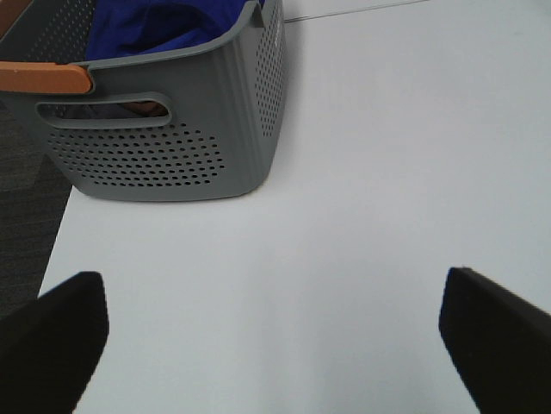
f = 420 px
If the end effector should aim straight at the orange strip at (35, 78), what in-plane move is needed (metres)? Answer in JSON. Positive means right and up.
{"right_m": -0.181, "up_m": 0.034}

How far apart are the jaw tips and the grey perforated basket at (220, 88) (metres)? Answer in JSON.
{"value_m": 0.259}

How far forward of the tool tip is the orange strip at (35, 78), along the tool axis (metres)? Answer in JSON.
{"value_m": 0.242}

